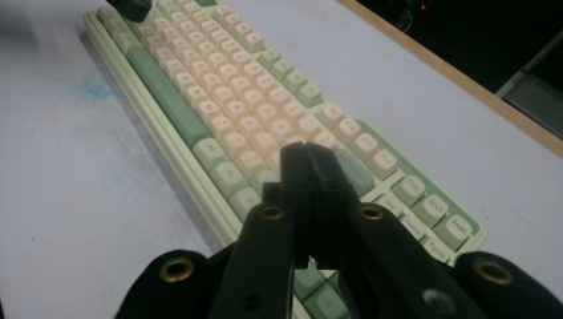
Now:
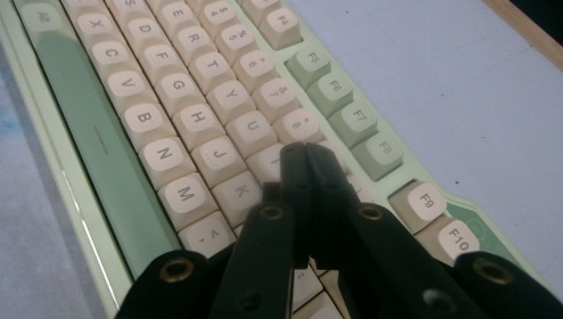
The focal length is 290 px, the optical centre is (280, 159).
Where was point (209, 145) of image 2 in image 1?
[218, 89]
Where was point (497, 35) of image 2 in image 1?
[397, 54]
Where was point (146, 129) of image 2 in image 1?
[187, 82]
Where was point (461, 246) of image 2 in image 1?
[351, 128]
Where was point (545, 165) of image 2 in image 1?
[426, 120]
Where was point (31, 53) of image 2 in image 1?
[122, 55]
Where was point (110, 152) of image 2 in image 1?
[170, 91]
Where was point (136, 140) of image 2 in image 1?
[181, 87]
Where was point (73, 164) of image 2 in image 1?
[150, 99]
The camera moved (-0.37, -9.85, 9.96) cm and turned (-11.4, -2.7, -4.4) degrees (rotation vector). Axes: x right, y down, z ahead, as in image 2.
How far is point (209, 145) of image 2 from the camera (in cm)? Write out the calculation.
Same point in image 1: (218, 89)
Lens distortion: small
With the camera's turn undone = (218, 89) rotated by (11.4, 2.7, 4.4) degrees = (236, 20)
Disparity in y = 20 - 145 = -125 px
Pixels from centre = 20 - 159 = -139 px
Depth = (focal length * move down - pixels from centre * move ahead) / disparity = (290 * (-9.85) - (-139) * 9.96) / (-125) = (-2856.5 - (-1384.44)) / (-125) = -1472.06 / (-125) = 11.8 cm
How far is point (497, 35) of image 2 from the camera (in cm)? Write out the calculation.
Same point in image 1: (397, 54)
Lens distortion: small
With the camera's turn undone = (397, 54) rotated by (11.4, 2.7, 4.4) degrees = (437, -9)
Disparity in x = 437 - 497 = -60 px
Pixels from centre = 437 - 280 = 157 px
Depth = (focal length * move right - pixels from centre * move ahead) / disparity = (290 * (-0.37) - 157 * 9.96) / (-60) = (-107.3 - 1563.72) / (-60) = -1671.02 / (-60) = 27.9 cm
